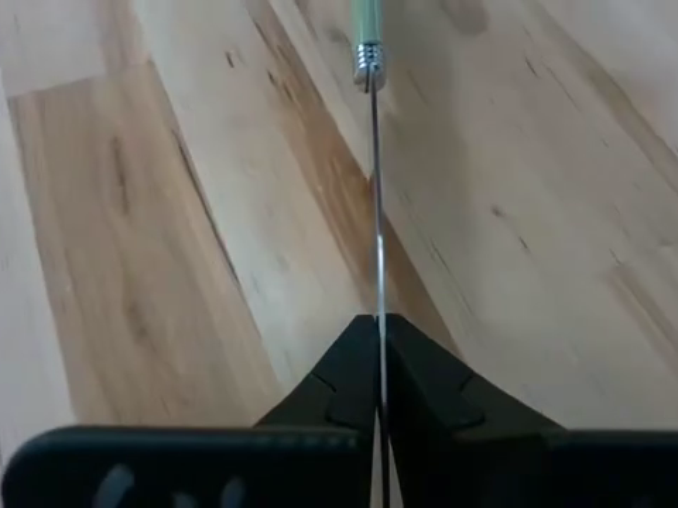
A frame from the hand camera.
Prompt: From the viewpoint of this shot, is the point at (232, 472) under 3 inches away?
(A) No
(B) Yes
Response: (B) Yes

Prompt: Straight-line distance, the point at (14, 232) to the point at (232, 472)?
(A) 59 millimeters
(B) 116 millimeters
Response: (B) 116 millimeters

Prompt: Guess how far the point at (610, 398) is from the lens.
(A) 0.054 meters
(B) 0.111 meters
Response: (B) 0.111 meters

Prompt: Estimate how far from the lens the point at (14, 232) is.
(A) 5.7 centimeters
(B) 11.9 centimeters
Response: (B) 11.9 centimeters

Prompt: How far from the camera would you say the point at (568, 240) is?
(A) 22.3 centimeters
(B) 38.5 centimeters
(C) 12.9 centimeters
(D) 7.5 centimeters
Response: (C) 12.9 centimeters

